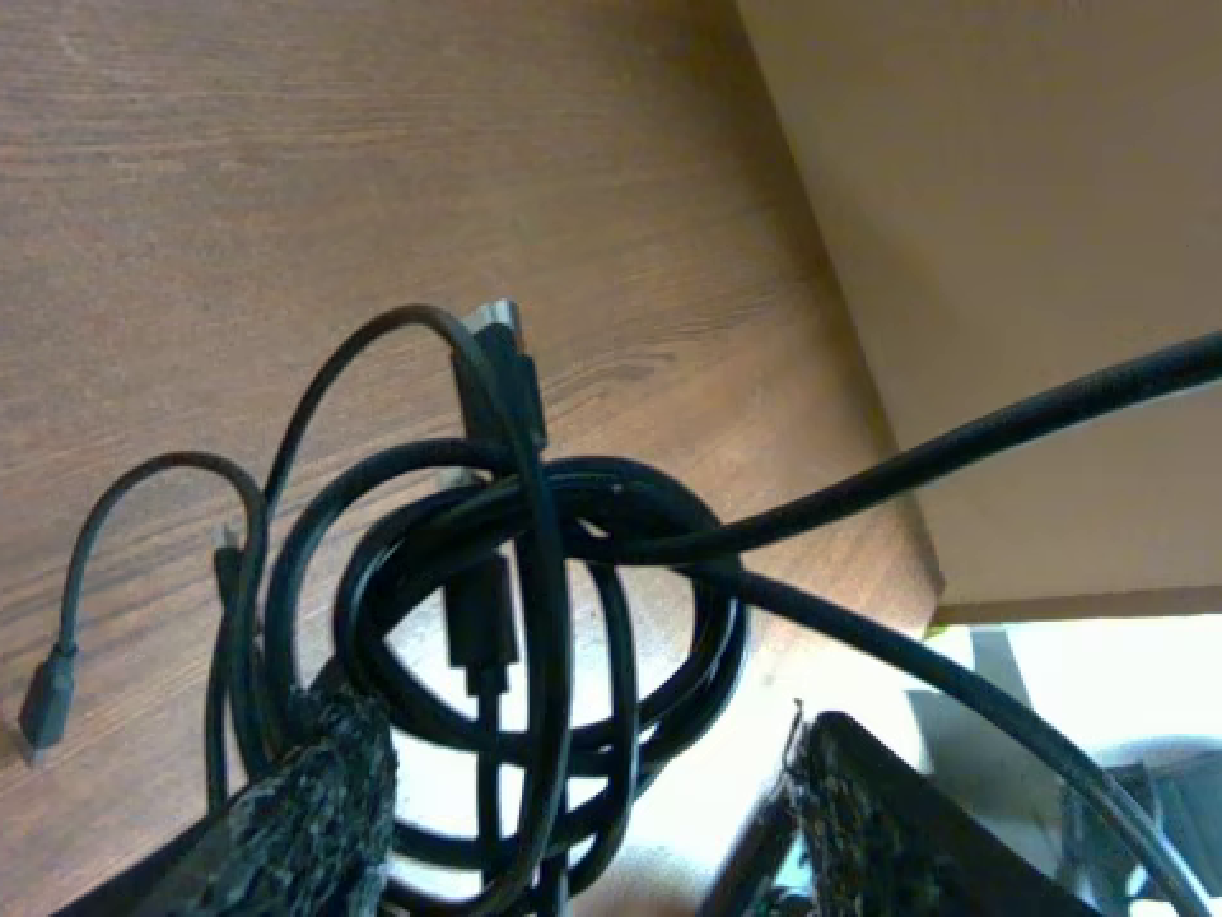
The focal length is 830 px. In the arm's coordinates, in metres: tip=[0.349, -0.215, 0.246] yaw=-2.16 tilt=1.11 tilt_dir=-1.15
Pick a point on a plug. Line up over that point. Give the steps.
Plug: at (44, 711)
Spot straight below the gripper: (8, 781)
Offset right in the picture: about 0.004 m
Offset up in the picture: about 0.022 m
Picture right, in the arm's axes = (cos(yaw), sin(yaw)) = (cos(-2.16), sin(-2.16)) = (-0.556, -0.831)
Picture up, in the arm's axes = (-sin(yaw), cos(yaw)) = (0.831, -0.556)
Move = offset right * picture right + offset up * picture up = 0.004 * (-0.556, -0.831) + 0.022 * (0.831, -0.556) = (0.016, -0.016) m
Target = tip + move = (0.349, -0.215) + (0.016, -0.016) = (0.365, -0.231) m
Distance to move = sqrt(0.016^2 + (-0.016)^2) = 0.023 m
Lined up to begin with (within 0.02 m)? 0.023 >= 0.02, so no
